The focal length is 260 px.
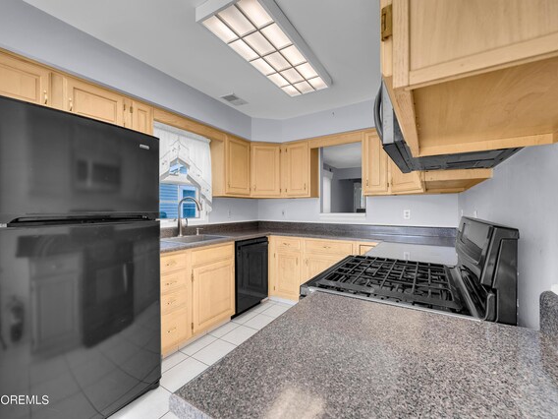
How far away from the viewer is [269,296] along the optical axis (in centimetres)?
351

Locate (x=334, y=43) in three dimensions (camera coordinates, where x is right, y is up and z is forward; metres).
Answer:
(0.44, 1.33, 2.08)

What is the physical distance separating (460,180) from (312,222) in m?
2.39

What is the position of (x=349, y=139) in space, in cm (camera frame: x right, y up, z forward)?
(90, 91, 337)

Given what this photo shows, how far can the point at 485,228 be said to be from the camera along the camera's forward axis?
98 centimetres

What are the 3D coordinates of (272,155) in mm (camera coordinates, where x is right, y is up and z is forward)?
(-108, 793, 3785)

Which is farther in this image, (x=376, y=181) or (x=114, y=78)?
(x=376, y=181)

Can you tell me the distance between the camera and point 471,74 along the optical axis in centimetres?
41

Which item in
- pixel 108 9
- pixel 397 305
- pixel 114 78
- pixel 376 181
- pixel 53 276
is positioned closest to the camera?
pixel 397 305

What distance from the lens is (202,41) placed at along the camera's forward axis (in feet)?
6.57

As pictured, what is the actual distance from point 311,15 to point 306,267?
2.54 metres

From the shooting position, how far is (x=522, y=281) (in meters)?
0.94

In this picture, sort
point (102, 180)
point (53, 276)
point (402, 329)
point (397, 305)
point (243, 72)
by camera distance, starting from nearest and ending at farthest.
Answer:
1. point (402, 329)
2. point (397, 305)
3. point (53, 276)
4. point (102, 180)
5. point (243, 72)

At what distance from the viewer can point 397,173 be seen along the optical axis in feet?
9.51

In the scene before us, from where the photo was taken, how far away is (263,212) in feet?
13.9

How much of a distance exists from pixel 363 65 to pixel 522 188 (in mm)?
1911

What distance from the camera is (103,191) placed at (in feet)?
4.47

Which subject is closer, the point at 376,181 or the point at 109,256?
the point at 109,256

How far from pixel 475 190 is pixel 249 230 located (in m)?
2.85

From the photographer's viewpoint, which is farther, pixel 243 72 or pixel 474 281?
pixel 243 72

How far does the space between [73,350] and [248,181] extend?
9.01 ft

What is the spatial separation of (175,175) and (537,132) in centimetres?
291

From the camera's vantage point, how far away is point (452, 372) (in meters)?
0.55
